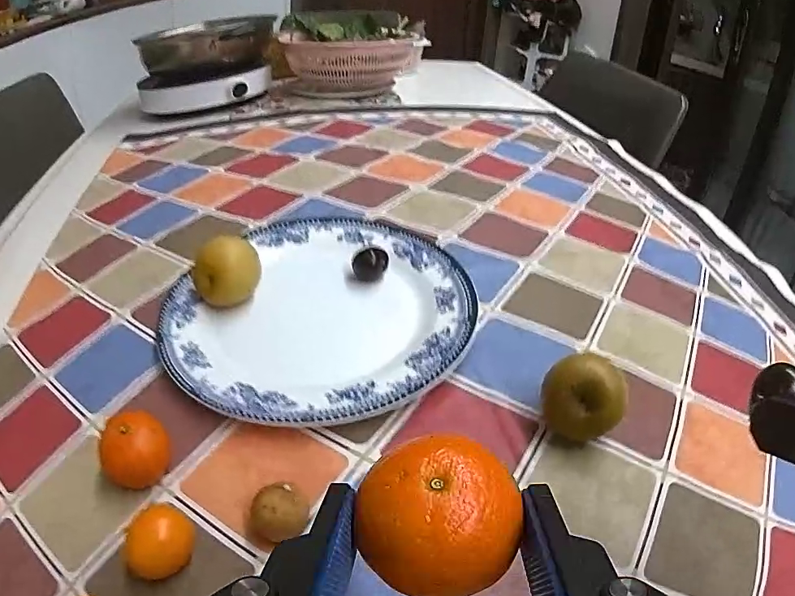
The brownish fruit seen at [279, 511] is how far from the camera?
About 206 millimetres.
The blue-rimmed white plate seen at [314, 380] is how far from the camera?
About 287 millimetres.
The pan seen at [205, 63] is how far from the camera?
About 630 millimetres.
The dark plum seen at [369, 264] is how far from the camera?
About 350 millimetres.
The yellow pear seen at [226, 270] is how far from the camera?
About 305 millimetres.
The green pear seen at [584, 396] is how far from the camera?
About 255 millimetres.
